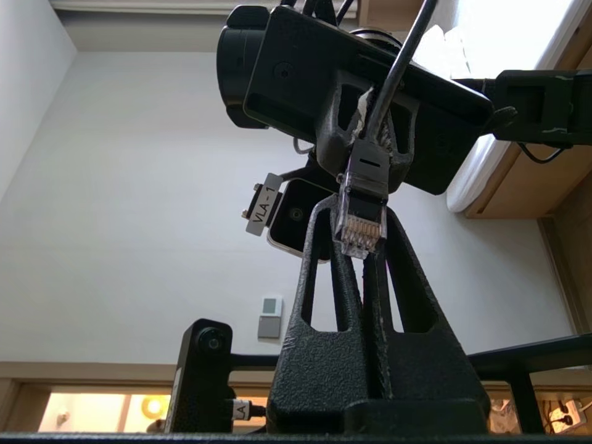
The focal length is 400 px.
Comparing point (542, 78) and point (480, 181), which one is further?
point (480, 181)

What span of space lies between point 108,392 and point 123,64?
74.10 inches

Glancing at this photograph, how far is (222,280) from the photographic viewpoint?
168.6cm

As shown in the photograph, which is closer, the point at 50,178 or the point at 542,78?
the point at 542,78

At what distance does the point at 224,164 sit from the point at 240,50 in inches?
70.87

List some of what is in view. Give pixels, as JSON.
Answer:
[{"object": "ethernet cable", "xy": [361, 215]}]

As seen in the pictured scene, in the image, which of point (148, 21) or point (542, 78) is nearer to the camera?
point (542, 78)

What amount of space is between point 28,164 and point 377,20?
2.031m

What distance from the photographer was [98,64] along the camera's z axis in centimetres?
248.6

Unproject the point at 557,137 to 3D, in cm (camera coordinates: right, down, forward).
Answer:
(29.5, -9.5, 43.4)

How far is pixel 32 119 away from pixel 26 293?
3.281ft

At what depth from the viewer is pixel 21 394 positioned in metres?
1.560

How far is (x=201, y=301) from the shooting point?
1.641 meters

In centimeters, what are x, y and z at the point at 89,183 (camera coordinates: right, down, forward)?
(-100.0, -18.7, 199.1)

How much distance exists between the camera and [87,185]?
1987mm

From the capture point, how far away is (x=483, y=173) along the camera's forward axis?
1509 millimetres

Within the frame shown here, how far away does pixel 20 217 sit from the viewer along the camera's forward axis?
74.88 inches

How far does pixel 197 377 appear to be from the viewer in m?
0.239
